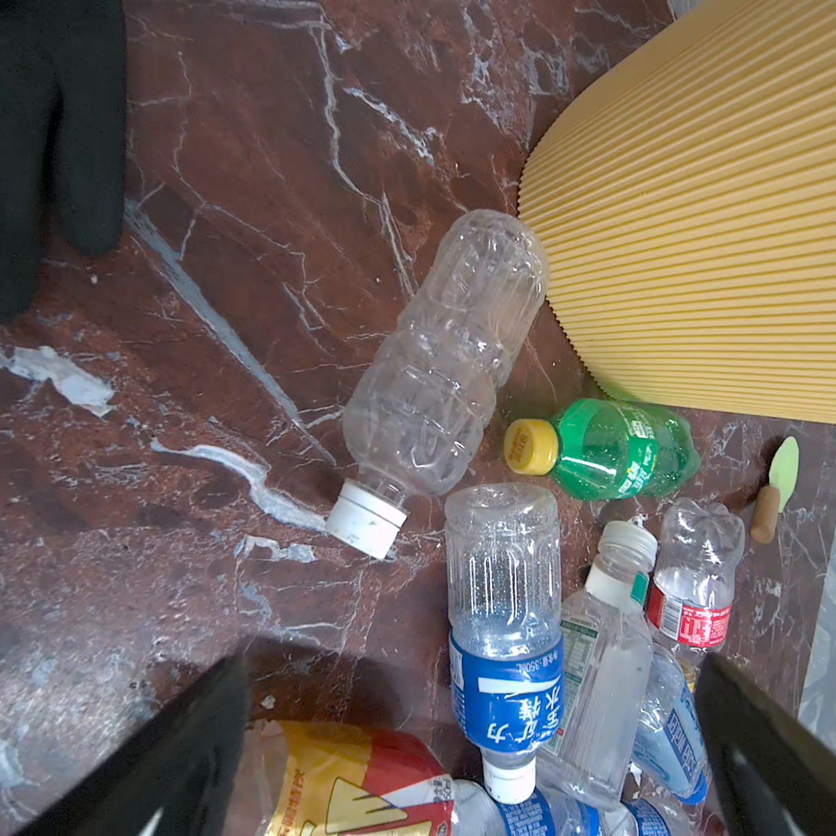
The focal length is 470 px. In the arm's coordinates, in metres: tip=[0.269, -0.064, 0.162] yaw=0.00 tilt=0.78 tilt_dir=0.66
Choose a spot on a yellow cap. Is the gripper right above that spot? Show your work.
Yellow cap: at (531, 433)
Spot straight below the gripper: (256, 531)
Error right in the image ≈ 0.134 m
Error up in the image ≈ 0.039 m
Image right, in the arm's axes = (cos(yaw), sin(yaw)) = (cos(0.00), sin(0.00)) = (1.000, 0.000)
Image up, in the arm's axes = (-sin(yaw), cos(yaw)) = (0.000, 1.000)
Move = error right × image right + error up × image up = 0.134 × (1.000, 0.000) + 0.039 × (0.000, 1.000) = (0.134, 0.039) m
Target = tip + move = (0.269, -0.064) + (0.134, 0.039) = (0.403, -0.025) m
Distance to move = √(0.134² + 0.039²) = 0.140 m
Lined up (within 0.02 m)? 0.140 ≥ 0.02, so no
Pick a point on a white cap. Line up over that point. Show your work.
White cap: at (364, 520)
Spot straight below the gripper: (256, 531)
Error right in the image ≈ 0.031 m
Error up in the image ≈ 0.008 m
Image right, in the arm's axes = (cos(yaw), sin(yaw)) = (cos(0.00), sin(0.00)) = (1.000, 0.000)
Image up, in the arm's axes = (-sin(yaw), cos(yaw)) = (0.000, 1.000)
Move = error right × image right + error up × image up = 0.031 × (1.000, 0.000) + 0.008 × (0.000, 1.000) = (0.031, 0.008) m
Target = tip + move = (0.269, -0.064) + (0.031, 0.008) = (0.300, -0.056) m
Distance to move = √(0.031² + 0.008²) = 0.032 m
Lined up before moving (within 0.02 m)? 0.032 ≥ 0.02, so no
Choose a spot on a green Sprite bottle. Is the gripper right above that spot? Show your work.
Green Sprite bottle: at (614, 451)
Spot straight below the gripper: (256, 531)
Error right in the image ≈ 0.185 m
Error up in the image ≈ 0.028 m
Image right, in the arm's axes = (cos(yaw), sin(yaw)) = (cos(0.00), sin(0.00)) = (1.000, 0.000)
Image up, in the arm's axes = (-sin(yaw), cos(yaw)) = (0.000, 1.000)
Move = error right × image right + error up × image up = 0.185 × (1.000, 0.000) + 0.028 × (0.000, 1.000) = (0.185, 0.028) m
Target = tip + move = (0.269, -0.064) + (0.185, 0.028) = (0.454, -0.036) m
Distance to move = √(0.185² + 0.028²) = 0.187 m
Lined up (within 0.02 m)? 0.187 ≥ 0.02, so no
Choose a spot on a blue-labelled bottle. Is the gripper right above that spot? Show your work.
Blue-labelled bottle: at (503, 529)
Spot straight below the gripper: (256, 531)
Error right in the image ≈ 0.101 m
Error up in the image ≈ -0.004 m
Image right, in the arm's axes = (cos(yaw), sin(yaw)) = (cos(0.00), sin(0.00)) = (1.000, 0.000)
Image up, in the arm's axes = (-sin(yaw), cos(yaw)) = (0.000, 1.000)
Move = error right × image right + error up × image up = 0.101 × (1.000, 0.000) + (-0.004) × (0.000, 1.000) = (0.101, -0.004) m
Target = tip + move = (0.269, -0.064) + (0.101, -0.004) = (0.370, -0.068) m
Distance to move = √(0.101² + (-0.004)²) = 0.101 m
Lined up (within 0.02 m)? 0.101 ≥ 0.02, so no
